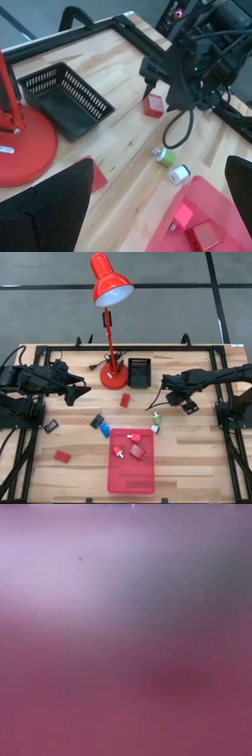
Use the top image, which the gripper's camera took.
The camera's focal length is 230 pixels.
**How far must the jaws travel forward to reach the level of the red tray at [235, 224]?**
About 271 mm.

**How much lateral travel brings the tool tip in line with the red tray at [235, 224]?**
That's 180 mm to the right.

